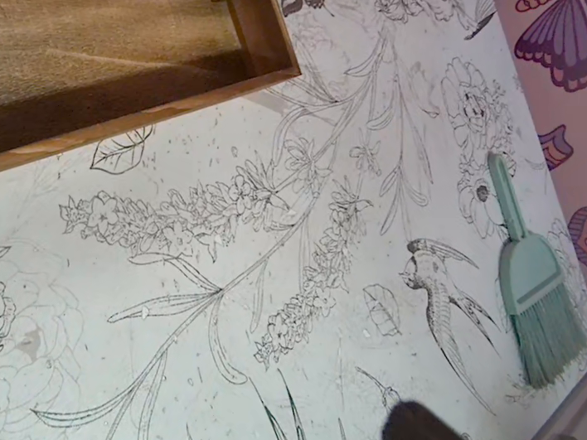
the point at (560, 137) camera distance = 31.2in
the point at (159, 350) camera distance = 12.4in
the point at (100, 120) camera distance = 11.6in
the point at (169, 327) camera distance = 12.7in
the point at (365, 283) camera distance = 18.4in
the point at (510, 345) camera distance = 24.2in
